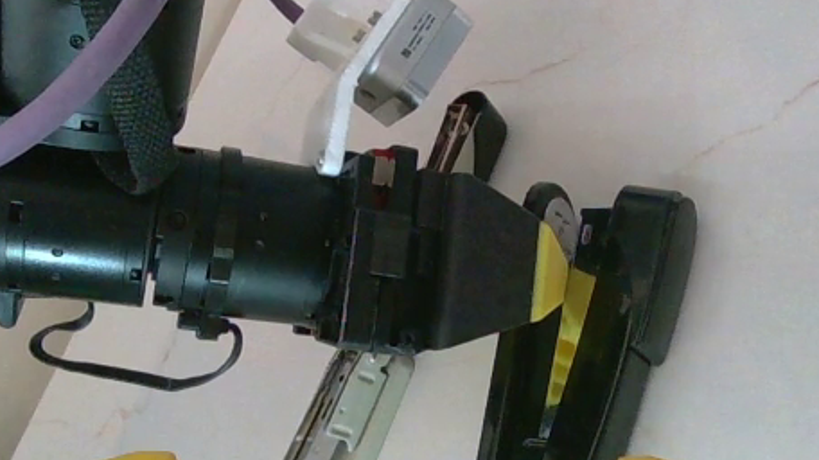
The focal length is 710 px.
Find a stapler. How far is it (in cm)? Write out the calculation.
Location: (588, 380)
Edge pixels: (499, 349), (639, 404)
Size in the image = sqrt((639 - 499)^2 + (404 - 349)^2) = 150 px
Real size ≈ 5.4 cm
Distance from the camera = focal length * real size / size in the image = 710 * 5.4 / 150 = 25.6 cm
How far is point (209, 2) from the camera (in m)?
0.814
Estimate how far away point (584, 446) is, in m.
0.243
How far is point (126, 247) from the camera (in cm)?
20.7
